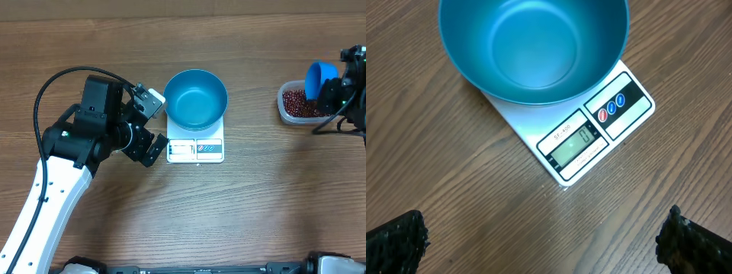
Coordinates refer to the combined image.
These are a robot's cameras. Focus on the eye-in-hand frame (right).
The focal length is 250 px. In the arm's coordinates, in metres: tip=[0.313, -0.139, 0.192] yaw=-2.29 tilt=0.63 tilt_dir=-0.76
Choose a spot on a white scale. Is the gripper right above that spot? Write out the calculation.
White scale: pixel (596, 137)
Where the gripper would land: (540, 195)
Gap right in the image ≈ 0.063 m
Gap up in the image ≈ 0.067 m
Image right, in the arm's axes = (cos(yaw), sin(yaw)) = (cos(-2.29), sin(-2.29)) = (-0.659, -0.752)
Image up, in the arm's axes = (-sin(yaw), cos(yaw)) = (0.752, -0.659)
Move = gap right · image right + gap up · image up = 0.063 · (-0.659, -0.752) + 0.067 · (0.752, -0.659) = (0.009, -0.092) m
New position = tip + move = (0.313, -0.139) + (0.009, -0.092) = (0.322, -0.231) m
Length of the move = √(0.009² + (-0.092)²) = 0.092 m
Lined up (within 0.02 m)? 0.092 ≥ 0.02, so no
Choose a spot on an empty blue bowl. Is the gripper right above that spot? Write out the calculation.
Empty blue bowl: pixel (532, 46)
Where the gripper would land: (540, 195)
Gap right in the image ≈ -0.012 m
Gap up in the image ≈ 0.165 m
Image right, in the arm's axes = (cos(yaw), sin(yaw)) = (cos(-2.29), sin(-2.29)) = (-0.659, -0.752)
Image up, in the arm's axes = (-sin(yaw), cos(yaw)) = (0.752, -0.659)
Move = gap right · image right + gap up · image up = -0.012 · (-0.659, -0.752) + 0.165 · (0.752, -0.659) = (0.132, -0.100) m
New position = tip + move = (0.313, -0.139) + (0.132, -0.100) = (0.445, -0.239) m
Length of the move = √(0.132² + (-0.100)²) = 0.166 m
Lined up (within 0.02 m)? 0.166 ≥ 0.02, so no
